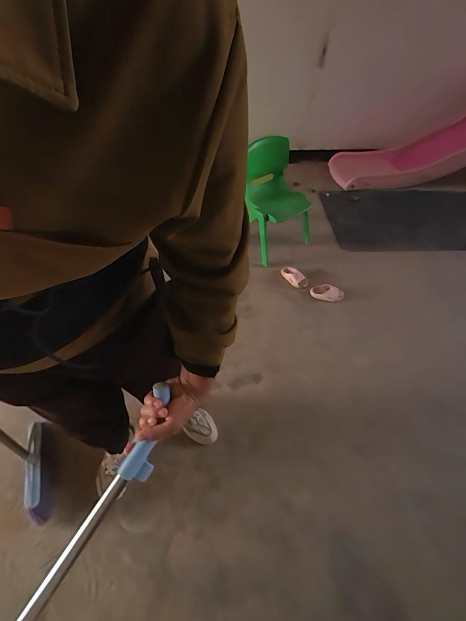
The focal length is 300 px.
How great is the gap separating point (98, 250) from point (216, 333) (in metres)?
0.220

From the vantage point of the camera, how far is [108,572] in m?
0.829

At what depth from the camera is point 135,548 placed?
867 millimetres

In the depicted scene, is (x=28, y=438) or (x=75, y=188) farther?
(x=28, y=438)

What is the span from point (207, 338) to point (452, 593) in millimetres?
1312

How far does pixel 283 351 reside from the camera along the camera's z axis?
1342 millimetres

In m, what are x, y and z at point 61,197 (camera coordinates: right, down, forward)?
(-0.109, -0.071, 0.188)

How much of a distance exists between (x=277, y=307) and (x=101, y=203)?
1313mm

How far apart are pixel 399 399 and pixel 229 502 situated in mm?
753

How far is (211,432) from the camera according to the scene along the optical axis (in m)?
1.057

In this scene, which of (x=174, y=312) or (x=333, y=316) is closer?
(x=174, y=312)

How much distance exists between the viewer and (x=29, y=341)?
0.323 m

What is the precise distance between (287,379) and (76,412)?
86.0 cm

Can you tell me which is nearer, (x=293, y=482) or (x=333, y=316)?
(x=293, y=482)

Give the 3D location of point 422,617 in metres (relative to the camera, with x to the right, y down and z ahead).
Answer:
(0.487, 0.790, 0.759)

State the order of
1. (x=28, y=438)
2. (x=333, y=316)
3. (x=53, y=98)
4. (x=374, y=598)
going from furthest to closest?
1. (x=333, y=316)
2. (x=28, y=438)
3. (x=374, y=598)
4. (x=53, y=98)

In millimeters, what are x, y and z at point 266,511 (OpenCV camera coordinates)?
(104, 630, 925)

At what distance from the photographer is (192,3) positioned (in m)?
0.152

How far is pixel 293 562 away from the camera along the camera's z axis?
0.850 metres

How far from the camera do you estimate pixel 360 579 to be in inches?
32.09

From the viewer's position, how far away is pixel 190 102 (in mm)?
172

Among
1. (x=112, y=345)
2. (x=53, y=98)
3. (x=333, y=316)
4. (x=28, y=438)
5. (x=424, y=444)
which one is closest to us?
(x=53, y=98)

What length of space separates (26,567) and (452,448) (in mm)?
1390
